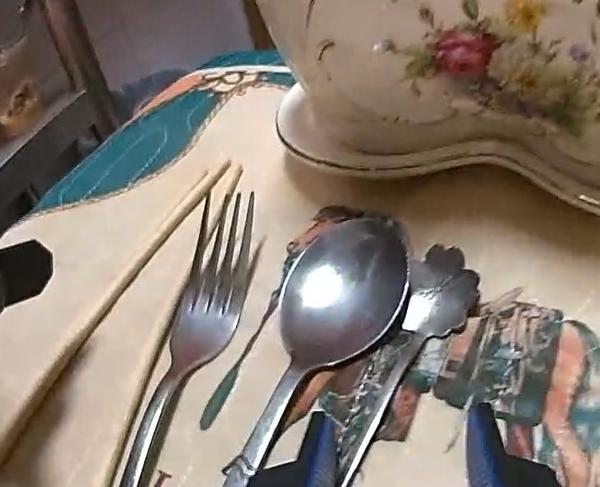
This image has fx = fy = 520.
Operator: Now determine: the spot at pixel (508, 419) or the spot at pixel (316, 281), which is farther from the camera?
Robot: the spot at pixel (316, 281)
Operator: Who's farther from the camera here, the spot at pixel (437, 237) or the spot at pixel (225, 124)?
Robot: the spot at pixel (225, 124)
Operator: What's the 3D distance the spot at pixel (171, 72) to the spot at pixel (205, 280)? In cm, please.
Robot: roughly 87.2 centimetres
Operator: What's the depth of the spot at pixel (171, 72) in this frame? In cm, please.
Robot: roughly 95.7 centimetres
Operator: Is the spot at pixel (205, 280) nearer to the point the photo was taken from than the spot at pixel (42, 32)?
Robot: yes
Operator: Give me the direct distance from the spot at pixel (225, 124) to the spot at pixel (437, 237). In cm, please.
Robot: roughly 13.5 centimetres
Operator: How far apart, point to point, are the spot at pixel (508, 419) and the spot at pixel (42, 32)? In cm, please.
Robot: roughly 54.0 centimetres
